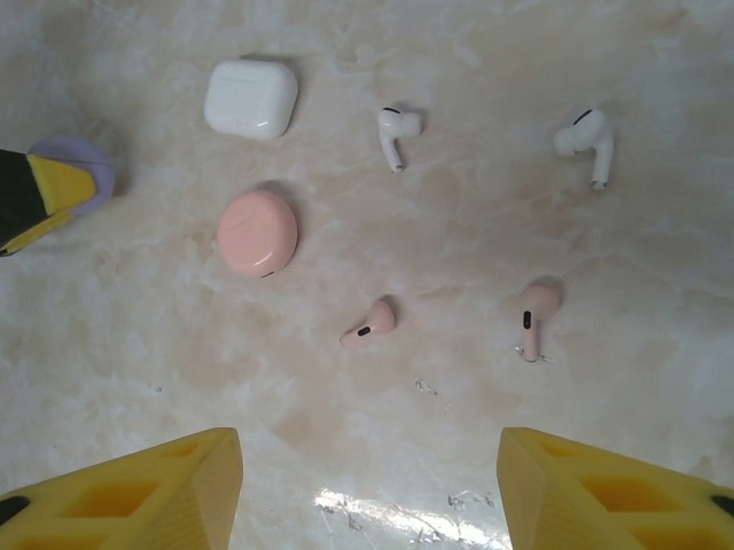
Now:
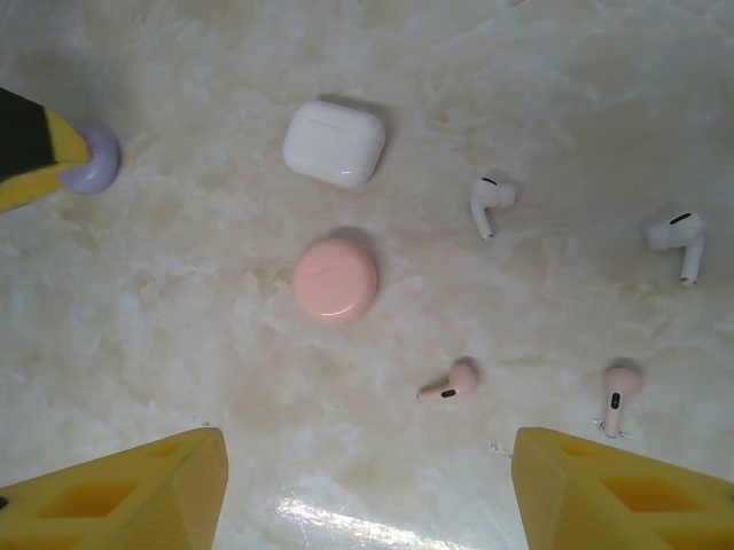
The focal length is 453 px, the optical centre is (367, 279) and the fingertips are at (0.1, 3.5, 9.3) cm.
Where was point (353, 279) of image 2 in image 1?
[268, 227]
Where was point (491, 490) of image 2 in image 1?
[418, 431]
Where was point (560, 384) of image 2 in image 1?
[479, 313]
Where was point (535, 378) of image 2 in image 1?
[453, 309]
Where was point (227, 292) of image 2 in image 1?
[171, 260]
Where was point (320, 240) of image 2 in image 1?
[241, 194]
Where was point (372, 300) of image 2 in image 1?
[294, 249]
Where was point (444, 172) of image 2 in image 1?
[356, 111]
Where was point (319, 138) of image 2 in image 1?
[232, 94]
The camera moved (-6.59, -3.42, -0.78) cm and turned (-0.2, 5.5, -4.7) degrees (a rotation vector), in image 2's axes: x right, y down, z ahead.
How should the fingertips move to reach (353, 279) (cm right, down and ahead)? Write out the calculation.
Same point in image 1: (268, 227)
Lens distortion: small
Without the rotation = (268, 227) rotated by (0.2, -5.5, 4.7) degrees = (226, 214)
Disparity in x = 226 - 353 = -127 px
Pixels from centre = 226 - 367 = -141 px
Depth = (focal length * move right - pixels from centre * move ahead) / disparity = (453 * (-6.59) - (-141) * (-0.78)) / (-127) = (-2985.27 - 109.98) / (-127) = -3095.25 / (-127) = 24.4 cm
Right of the camera = (x - centre x) * depth / focal length = (353 - 367) * 24.4 / 453 = -0.8 cm
Down from the camera = (y - centre y) * depth / focal length = (279 - 279) * 24.4 / 453 = 0.0 cm
From the fingertips = (right, down, depth) - fingertips = (-0.8, 0.0, 24.4) - (0.1, 3.5, 9.3) = (-0.9, -3.5, 15.1) cm
Between the fingers? no
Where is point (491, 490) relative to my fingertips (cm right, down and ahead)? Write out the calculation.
Same point in image 1: (418, 431)
Lens distortion: small
Without the rotation = (418, 431) rotated by (0.2, -5.5, 4.7) degrees = (362, 430)
Disparity in x = 362 - 491 = -129 px
Pixels from centre = 362 - 367 = -5 px
Depth = (focal length * move right - pixels from centre * move ahead) / disparity = (453 * (-6.59) - (-5) * (-0.78)) / (-129) = (-2985.27 - 3.9) / (-129) = -2989.17 / (-129) = 23.2 cm
Right of the camera = (x - centre x) * depth / focal length = (491 - 367) * 23.2 / 453 = 6.4 cm
Down from the camera = (y - centre y) * depth / focal length = (490 - 279) * 23.2 / 453 = 10.8 cm
From the fingertips = (right, down, depth) - fingertips = (6.4, 10.8, 23.2) - (0.1, 3.5, 9.3) = (6.3, 7.3, 13.9) cm
Between the fingers? no
